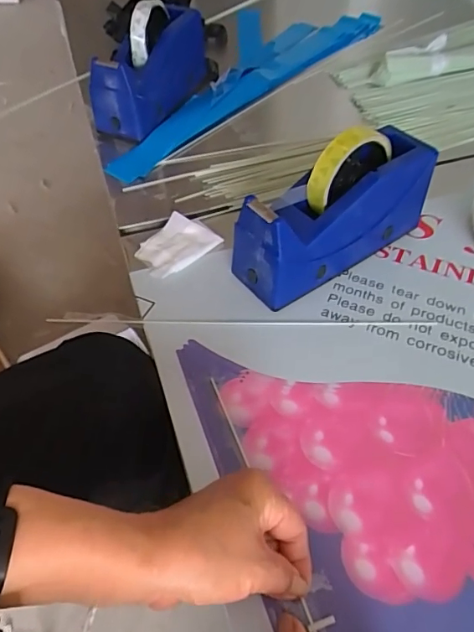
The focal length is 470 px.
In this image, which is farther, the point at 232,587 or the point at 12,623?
the point at 12,623

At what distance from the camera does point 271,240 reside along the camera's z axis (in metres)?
0.398

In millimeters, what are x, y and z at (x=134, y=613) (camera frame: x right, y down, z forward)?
(-146, 425, 677)

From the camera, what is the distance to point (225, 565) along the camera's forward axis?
24.1 cm

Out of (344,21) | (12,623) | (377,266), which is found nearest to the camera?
(377,266)

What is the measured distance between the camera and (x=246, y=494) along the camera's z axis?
270mm

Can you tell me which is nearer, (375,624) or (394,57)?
(375,624)

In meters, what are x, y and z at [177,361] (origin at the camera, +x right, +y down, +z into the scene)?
(-0.053, 0.040, 0.417)

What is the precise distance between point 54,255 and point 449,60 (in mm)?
901

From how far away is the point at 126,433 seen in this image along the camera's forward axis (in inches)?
14.94

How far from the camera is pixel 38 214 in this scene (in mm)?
1225

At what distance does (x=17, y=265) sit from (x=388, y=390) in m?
1.016

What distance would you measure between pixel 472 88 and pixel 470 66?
5.4 centimetres

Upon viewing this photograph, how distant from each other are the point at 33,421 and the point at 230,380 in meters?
0.157

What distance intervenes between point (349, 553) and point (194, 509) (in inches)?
5.01

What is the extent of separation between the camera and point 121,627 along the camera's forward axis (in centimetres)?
66.8

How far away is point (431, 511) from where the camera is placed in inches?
13.08

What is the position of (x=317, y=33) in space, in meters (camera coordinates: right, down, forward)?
(0.137, -0.477, 0.803)

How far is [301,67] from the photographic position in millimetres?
740

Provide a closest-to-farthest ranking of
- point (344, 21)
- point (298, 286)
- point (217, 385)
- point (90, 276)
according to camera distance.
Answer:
1. point (217, 385)
2. point (298, 286)
3. point (344, 21)
4. point (90, 276)

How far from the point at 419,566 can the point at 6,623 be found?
2.057ft

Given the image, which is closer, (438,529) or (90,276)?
(438,529)

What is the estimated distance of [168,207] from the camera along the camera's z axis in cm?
54.5
